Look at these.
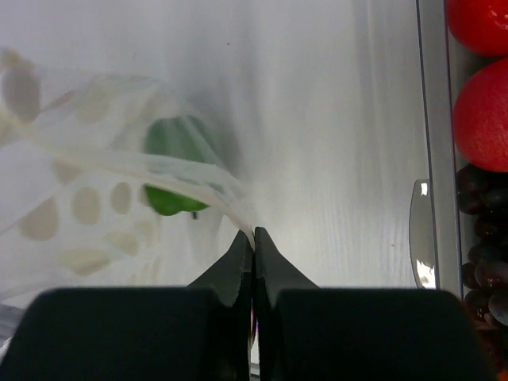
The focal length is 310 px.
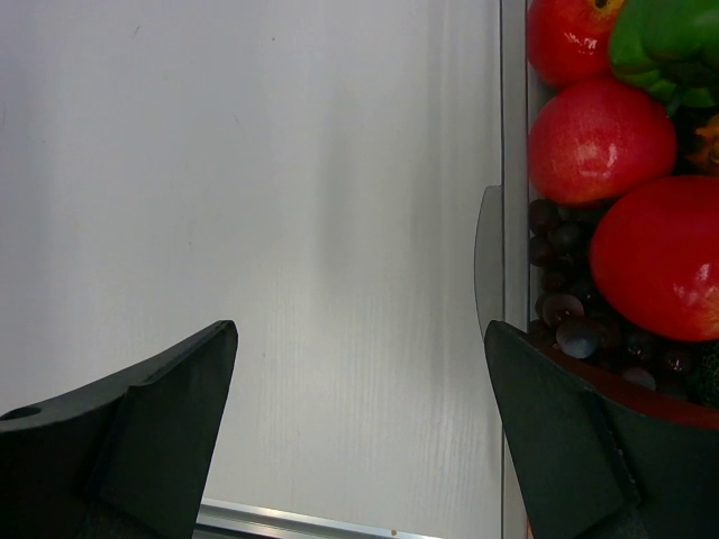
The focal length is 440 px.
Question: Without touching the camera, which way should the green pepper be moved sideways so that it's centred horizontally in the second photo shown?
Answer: Left.

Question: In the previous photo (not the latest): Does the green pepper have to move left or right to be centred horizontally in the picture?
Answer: Right.

